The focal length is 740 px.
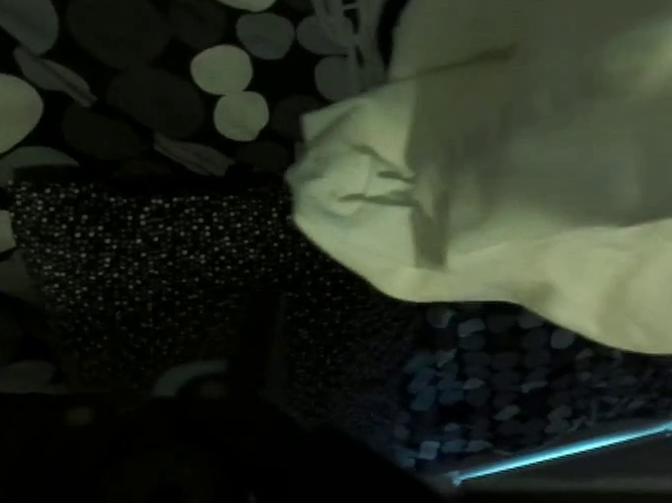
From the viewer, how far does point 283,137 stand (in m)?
0.715

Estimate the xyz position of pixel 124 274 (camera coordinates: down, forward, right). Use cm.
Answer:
(2.1, 67.8, -19.4)

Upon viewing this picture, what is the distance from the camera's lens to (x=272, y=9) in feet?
2.093

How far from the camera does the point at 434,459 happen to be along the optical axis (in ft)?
4.064

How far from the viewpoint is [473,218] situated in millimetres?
222

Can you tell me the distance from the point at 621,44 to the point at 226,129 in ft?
1.779

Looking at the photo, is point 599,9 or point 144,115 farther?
point 144,115

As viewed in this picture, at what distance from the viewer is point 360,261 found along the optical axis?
26.3cm

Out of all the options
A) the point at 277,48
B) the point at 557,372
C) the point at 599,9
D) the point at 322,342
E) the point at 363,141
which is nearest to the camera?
the point at 599,9

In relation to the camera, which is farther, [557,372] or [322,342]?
[557,372]

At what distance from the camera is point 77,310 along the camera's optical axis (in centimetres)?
68.9

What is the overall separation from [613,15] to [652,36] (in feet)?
0.043

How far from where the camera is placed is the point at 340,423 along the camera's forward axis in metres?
0.951

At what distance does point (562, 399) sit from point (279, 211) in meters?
0.651

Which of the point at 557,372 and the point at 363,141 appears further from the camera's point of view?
the point at 557,372

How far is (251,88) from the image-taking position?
0.680m

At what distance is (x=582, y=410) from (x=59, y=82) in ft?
3.034

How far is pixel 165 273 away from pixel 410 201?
0.467 meters

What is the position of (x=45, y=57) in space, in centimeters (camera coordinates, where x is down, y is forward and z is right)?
(-16.5, 62.6, -24.6)

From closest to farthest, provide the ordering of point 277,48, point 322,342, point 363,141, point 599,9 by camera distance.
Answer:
point 599,9, point 363,141, point 277,48, point 322,342

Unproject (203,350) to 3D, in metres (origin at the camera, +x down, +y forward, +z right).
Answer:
(0.100, 0.750, -0.134)

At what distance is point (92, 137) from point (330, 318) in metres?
0.295

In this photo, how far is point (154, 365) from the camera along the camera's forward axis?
0.739m
